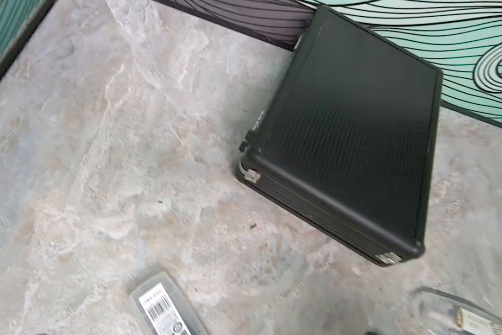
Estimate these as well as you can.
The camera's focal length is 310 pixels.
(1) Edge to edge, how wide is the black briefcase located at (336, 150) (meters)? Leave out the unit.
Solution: 0.204
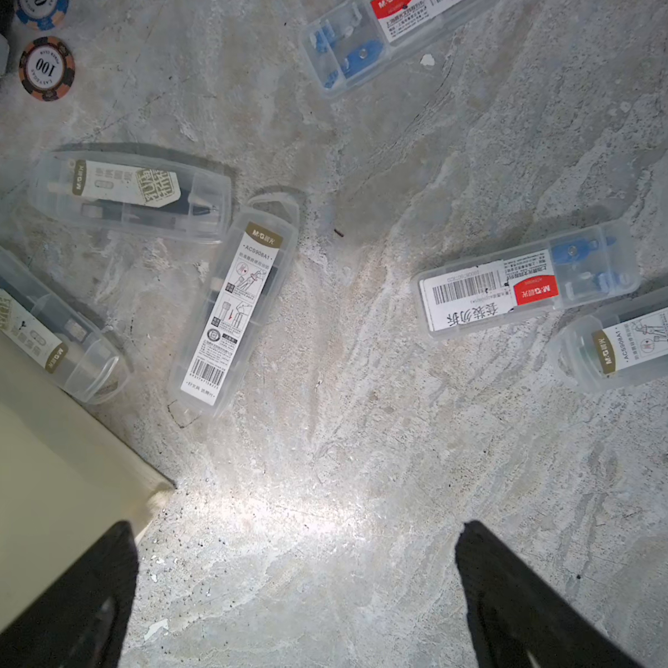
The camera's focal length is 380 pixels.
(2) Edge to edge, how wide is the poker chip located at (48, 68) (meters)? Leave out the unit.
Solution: 0.041
